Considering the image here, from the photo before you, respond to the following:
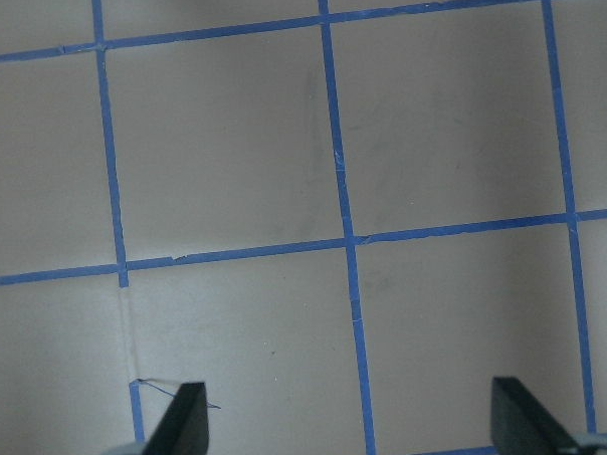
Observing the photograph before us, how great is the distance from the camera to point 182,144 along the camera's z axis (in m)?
0.501

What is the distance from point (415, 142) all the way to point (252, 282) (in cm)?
23.0

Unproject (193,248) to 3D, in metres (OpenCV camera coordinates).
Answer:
(-0.118, 0.023, 0.504)

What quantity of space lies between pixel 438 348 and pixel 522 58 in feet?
1.053

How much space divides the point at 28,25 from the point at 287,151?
0.311 meters

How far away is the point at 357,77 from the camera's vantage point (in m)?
0.495

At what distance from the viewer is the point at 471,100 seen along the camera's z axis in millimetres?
492

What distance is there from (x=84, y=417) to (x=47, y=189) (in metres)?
0.250

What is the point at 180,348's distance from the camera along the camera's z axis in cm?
50.7

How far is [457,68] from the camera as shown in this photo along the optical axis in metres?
0.492

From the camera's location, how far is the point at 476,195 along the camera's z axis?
0.495m

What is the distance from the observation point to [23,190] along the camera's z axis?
507 millimetres

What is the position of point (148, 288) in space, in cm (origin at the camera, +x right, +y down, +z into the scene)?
(-16.7, 6.6, 50.6)

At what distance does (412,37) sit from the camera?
49.2 centimetres

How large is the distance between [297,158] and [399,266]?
159 mm

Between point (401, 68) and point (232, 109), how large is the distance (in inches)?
7.28

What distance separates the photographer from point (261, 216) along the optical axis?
0.501 metres

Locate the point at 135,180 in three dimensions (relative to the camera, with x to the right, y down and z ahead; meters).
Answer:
(-0.180, -0.051, 0.504)
